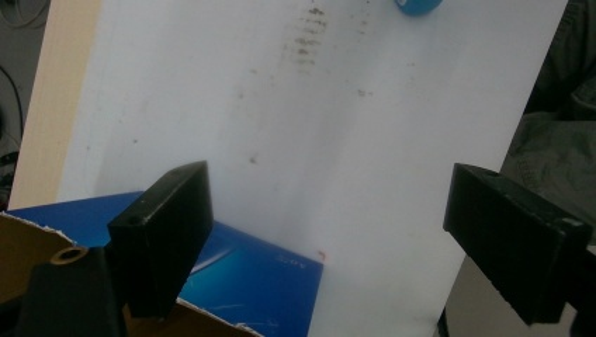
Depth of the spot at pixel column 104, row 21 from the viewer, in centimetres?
37.8cm

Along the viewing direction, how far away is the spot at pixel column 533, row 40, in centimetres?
30.4cm

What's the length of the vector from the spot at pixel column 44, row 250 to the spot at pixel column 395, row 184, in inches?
13.9in

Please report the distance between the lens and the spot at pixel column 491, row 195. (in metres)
0.080m

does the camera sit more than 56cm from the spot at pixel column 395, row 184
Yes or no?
no

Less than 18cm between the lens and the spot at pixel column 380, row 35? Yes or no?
no

